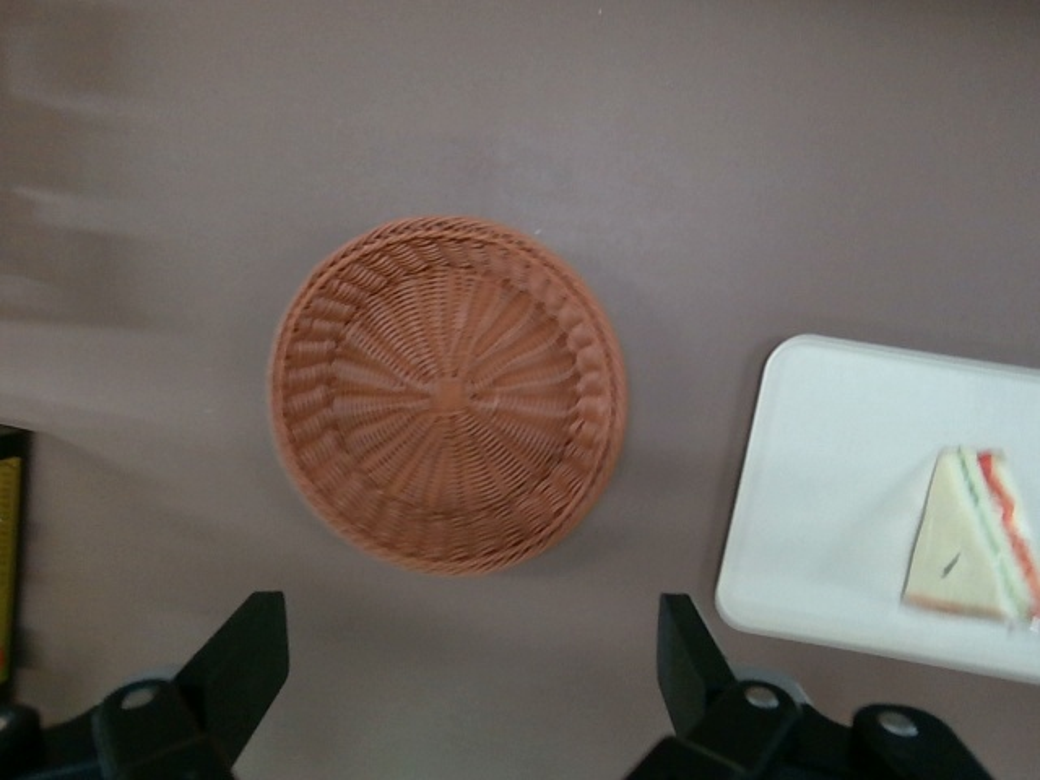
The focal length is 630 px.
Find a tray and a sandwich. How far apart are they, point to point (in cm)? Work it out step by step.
Tray: at (831, 504), depth ≈ 55.1 cm
Sandwich: at (972, 538), depth ≈ 54.5 cm
Gap across the image ≈ 12.5 cm
Depth gap = 55.1 − 54.5 = 0.6 cm
Distance = √(gap across the image² + depth gap²) = √(12.5² + 0.6²) = 12.5 cm
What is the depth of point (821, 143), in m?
0.512
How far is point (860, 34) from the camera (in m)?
0.498
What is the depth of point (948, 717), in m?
0.572
